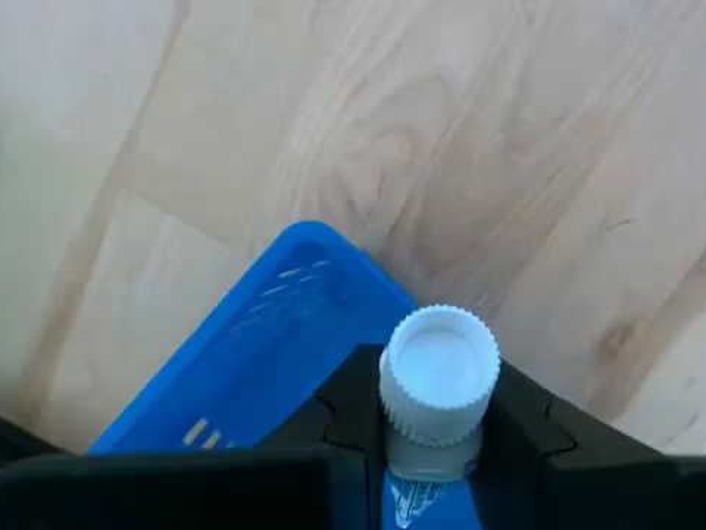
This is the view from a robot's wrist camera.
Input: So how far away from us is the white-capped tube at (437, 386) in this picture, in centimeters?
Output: I'd estimate 6.8 cm.
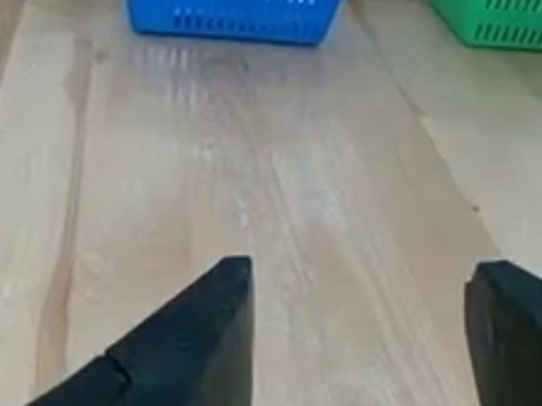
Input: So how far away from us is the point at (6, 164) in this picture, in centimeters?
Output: I'd estimate 36.2 cm.
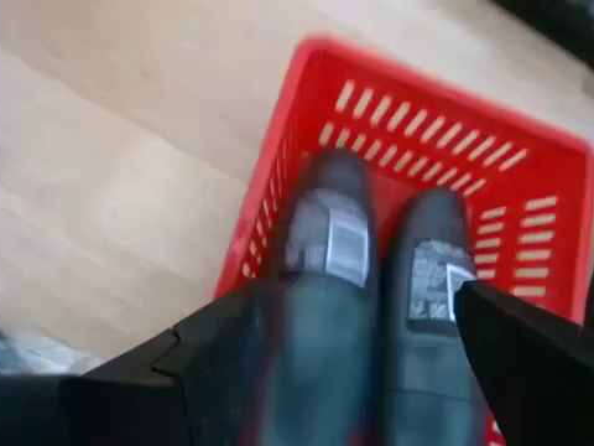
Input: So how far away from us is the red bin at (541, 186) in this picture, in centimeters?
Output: I'd estimate 14.6 cm.
